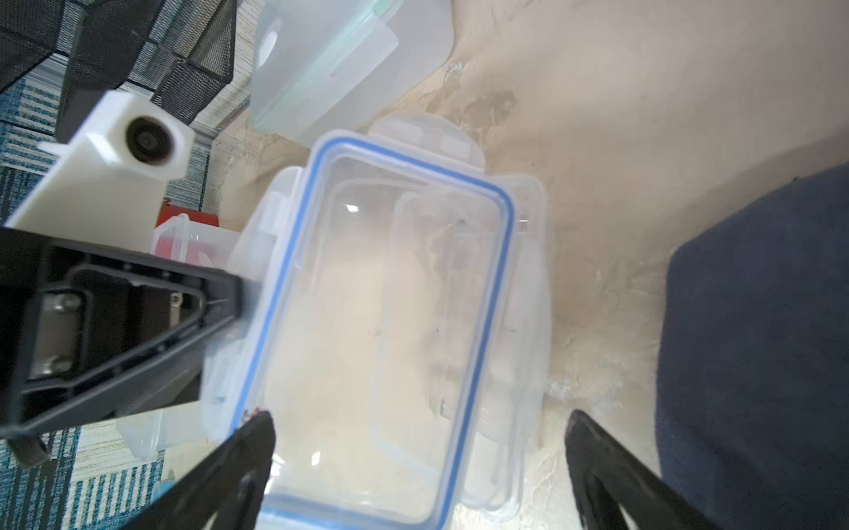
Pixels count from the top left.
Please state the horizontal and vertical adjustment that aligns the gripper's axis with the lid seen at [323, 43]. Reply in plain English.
69 mm to the left and 123 mm up to line up with the lid seen at [323, 43].
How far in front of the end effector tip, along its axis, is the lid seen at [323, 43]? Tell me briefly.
186 mm in the pointing direction.
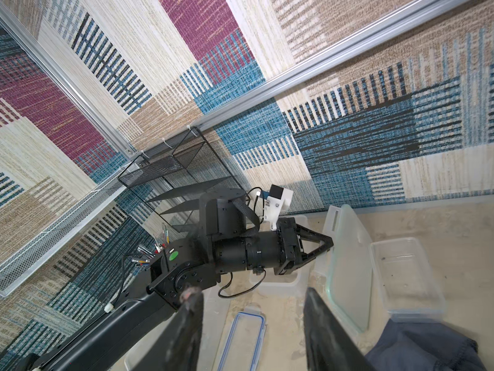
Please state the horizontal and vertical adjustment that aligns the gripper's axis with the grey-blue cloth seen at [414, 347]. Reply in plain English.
237 mm to the right and 251 mm down to line up with the grey-blue cloth.
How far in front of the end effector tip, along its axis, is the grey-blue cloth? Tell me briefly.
115 mm in the pointing direction.
